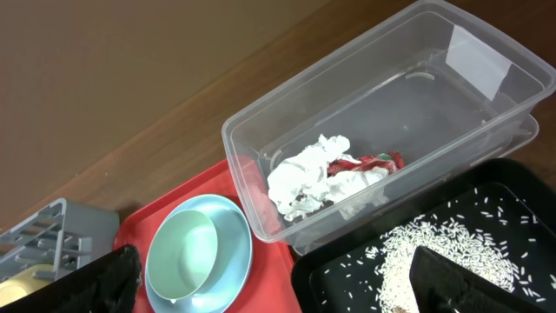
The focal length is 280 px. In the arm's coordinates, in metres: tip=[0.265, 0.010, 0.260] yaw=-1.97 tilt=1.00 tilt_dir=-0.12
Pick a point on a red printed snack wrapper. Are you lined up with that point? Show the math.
Red printed snack wrapper: at (388, 161)
Spot straight below the gripper: (370, 299)
Gap right in the image ≈ 0.046 m
Gap up in the image ≈ 0.150 m
Image right, in the arm's axes = (cos(yaw), sin(yaw)) = (cos(-1.97), sin(-1.97)) = (-0.389, -0.921)
Image up, in the arm's axes = (-sin(yaw), cos(yaw)) = (0.921, -0.389)
Move = gap right × image right + gap up × image up = 0.046 × (-0.389, -0.921) + 0.150 × (0.921, -0.389) = (0.120, -0.101) m
New position = tip + move = (0.265, 0.010) + (0.120, -0.101) = (0.385, -0.091) m
Length of the move = √(0.120² + (-0.101)²) = 0.157 m
Lined up (within 0.02 m)? 0.157 ≥ 0.02, so no
